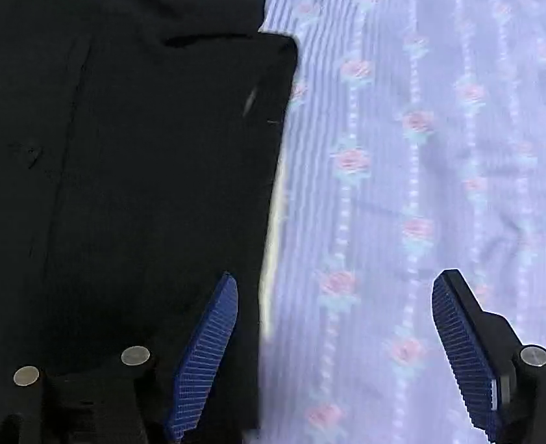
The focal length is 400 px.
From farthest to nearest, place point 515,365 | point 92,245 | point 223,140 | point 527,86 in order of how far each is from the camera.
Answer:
point 527,86, point 223,140, point 92,245, point 515,365

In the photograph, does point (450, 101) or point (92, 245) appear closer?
point (92, 245)

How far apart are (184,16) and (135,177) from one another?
14.1cm

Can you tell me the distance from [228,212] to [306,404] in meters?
0.132

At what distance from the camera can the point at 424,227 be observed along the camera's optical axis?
10.52 inches

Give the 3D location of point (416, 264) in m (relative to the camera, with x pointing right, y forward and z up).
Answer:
(0.096, 0.260, -0.030)

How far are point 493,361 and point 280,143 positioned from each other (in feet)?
0.739

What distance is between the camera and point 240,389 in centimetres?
22.9

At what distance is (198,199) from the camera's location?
256 millimetres

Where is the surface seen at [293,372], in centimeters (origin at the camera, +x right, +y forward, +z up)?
(1.1, 24.1, -9.5)

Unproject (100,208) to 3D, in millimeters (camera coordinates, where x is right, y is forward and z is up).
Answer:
(-111, 240, 6)

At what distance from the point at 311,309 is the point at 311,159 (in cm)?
10.4

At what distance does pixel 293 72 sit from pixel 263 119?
1.91 inches

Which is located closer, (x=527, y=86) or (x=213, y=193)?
(x=213, y=193)

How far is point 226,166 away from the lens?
26.5 centimetres

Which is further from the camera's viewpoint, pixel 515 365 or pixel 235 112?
pixel 235 112

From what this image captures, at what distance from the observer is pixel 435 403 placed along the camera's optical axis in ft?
0.772

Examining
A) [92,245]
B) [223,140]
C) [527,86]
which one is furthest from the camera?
[527,86]

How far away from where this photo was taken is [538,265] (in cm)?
26.1

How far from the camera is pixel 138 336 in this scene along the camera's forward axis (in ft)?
0.732

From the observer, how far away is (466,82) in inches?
12.03

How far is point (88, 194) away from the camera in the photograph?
0.789ft

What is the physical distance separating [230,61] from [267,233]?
13.3 centimetres
